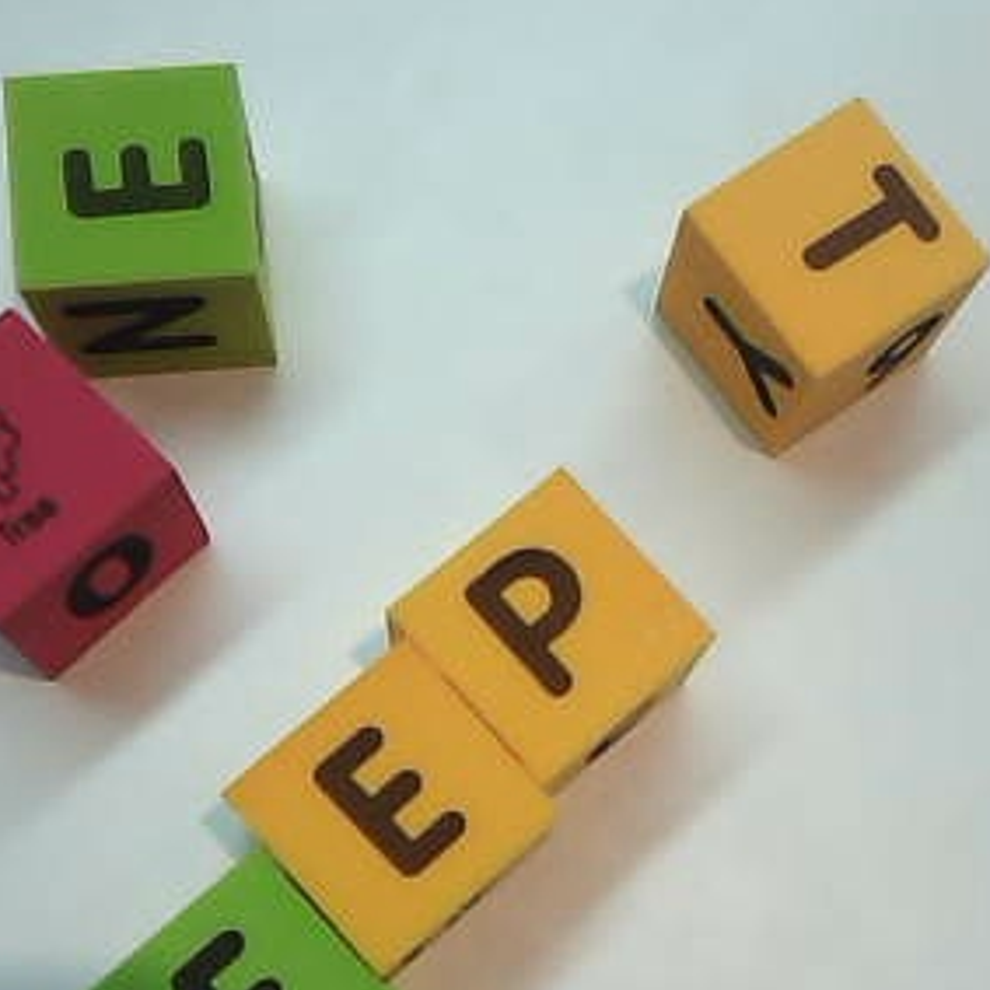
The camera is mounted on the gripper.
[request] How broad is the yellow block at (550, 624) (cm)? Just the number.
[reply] 4.9
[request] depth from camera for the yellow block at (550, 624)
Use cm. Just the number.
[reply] 33.4
